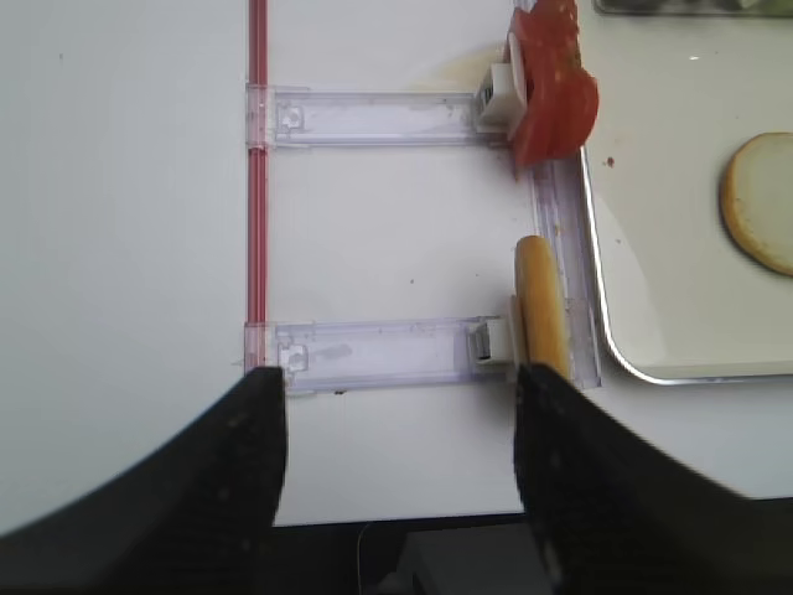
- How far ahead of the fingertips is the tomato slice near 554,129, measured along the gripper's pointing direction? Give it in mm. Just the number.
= 214
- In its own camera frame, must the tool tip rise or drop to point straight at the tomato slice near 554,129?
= up
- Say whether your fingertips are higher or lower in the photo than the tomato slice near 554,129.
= lower
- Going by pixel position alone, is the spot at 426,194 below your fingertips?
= no
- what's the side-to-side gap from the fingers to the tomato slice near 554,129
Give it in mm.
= right 82
